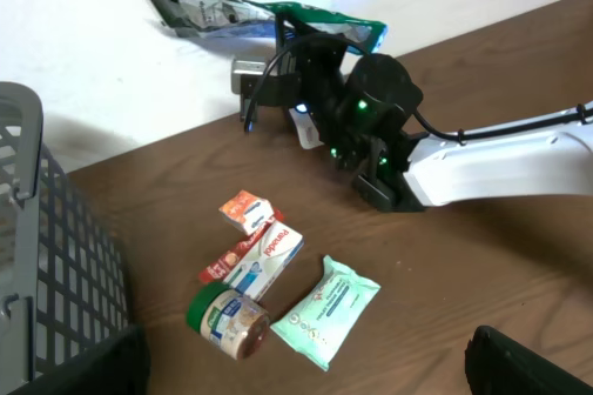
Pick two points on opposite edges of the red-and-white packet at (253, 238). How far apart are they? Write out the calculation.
Real span: about 15.1 cm
Opposite edges: (203, 282), (281, 214)
Apparent span = sqrt((281 - 203)^2 + (282 - 214)^2) = 103 px
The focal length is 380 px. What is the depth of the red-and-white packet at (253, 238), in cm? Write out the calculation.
Distance from the camera = focal length * real span / apparent span = 380 * 15.1 / 103 = 55.7 cm
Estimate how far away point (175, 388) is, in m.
0.473
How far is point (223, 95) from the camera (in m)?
0.697
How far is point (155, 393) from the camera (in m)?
0.472
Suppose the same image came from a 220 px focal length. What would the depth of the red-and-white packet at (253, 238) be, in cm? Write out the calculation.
Distance from the camera = focal length * real span / apparent span = 220 * 15.1 / 103 = 32.3 cm
